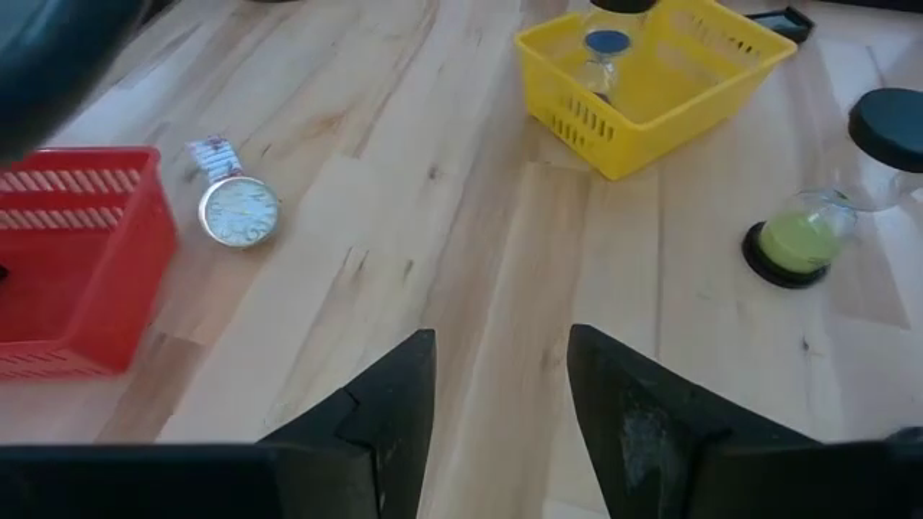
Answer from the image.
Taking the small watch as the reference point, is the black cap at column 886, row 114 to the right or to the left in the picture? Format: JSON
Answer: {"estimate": "right"}
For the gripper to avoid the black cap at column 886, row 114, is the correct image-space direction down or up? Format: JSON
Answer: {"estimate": "down"}
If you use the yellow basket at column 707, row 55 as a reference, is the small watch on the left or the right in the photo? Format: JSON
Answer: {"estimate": "left"}
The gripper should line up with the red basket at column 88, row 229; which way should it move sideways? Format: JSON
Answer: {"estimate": "left"}
